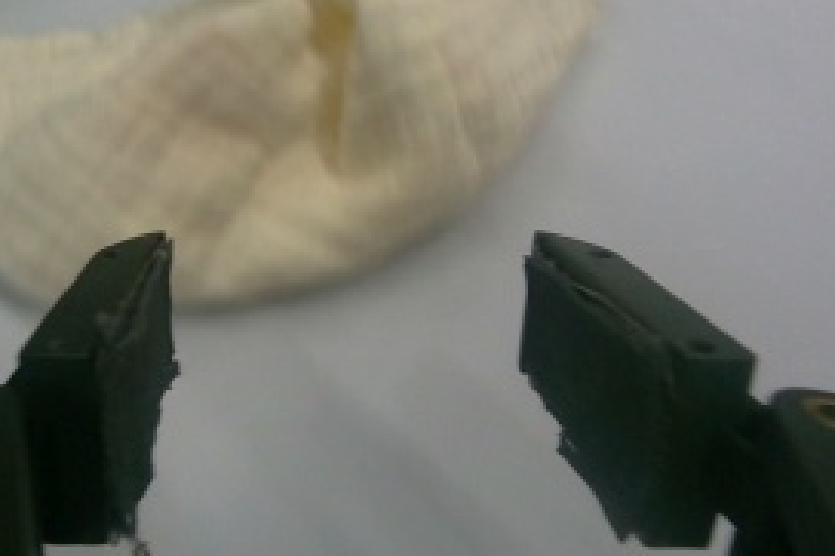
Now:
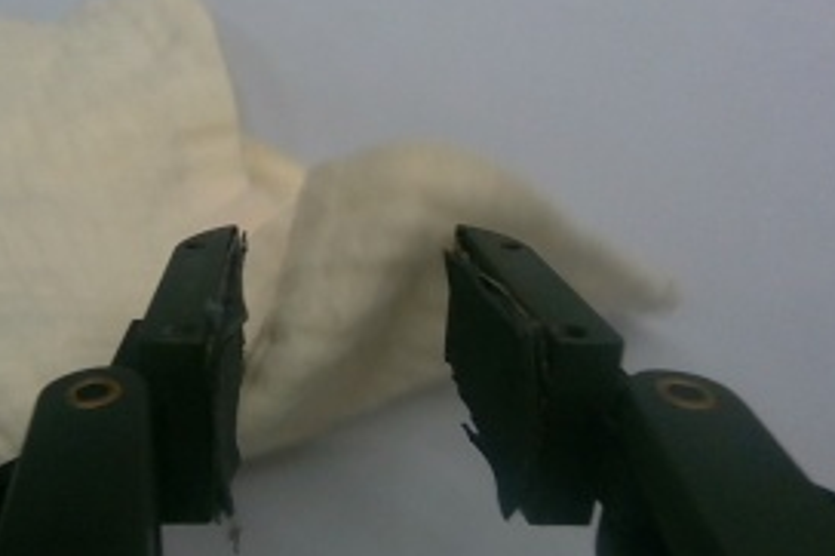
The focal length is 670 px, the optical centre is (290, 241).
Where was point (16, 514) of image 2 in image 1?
on the gripper
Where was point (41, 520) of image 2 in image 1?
on the gripper
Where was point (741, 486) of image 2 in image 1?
on the gripper
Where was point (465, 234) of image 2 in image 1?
on the gripper
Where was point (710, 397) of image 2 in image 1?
on the gripper
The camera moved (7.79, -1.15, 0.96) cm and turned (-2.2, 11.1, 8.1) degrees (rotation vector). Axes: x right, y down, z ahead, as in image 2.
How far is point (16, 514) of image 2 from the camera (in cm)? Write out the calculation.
In image 1: it moves with the camera, so can't triangulate
Estimated depth ≈ 5.3 cm
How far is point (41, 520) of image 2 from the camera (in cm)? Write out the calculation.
In image 1: it moves with the camera, so can't triangulate
Estimated depth ≈ 5.2 cm
